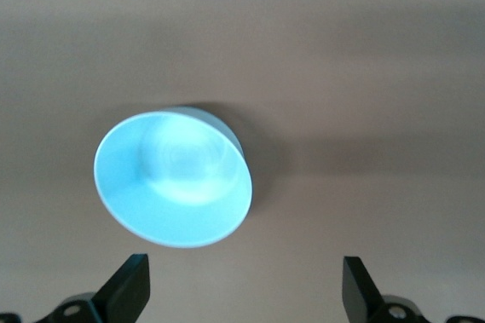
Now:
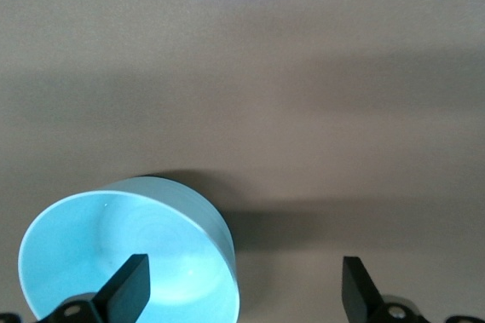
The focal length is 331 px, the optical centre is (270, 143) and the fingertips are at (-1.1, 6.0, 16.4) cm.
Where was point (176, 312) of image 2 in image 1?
[196, 211]
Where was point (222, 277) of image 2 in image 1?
[235, 184]
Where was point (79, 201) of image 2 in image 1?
[132, 124]
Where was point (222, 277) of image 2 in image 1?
[235, 184]
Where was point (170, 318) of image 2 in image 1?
[194, 214]
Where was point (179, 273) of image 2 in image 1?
[202, 181]
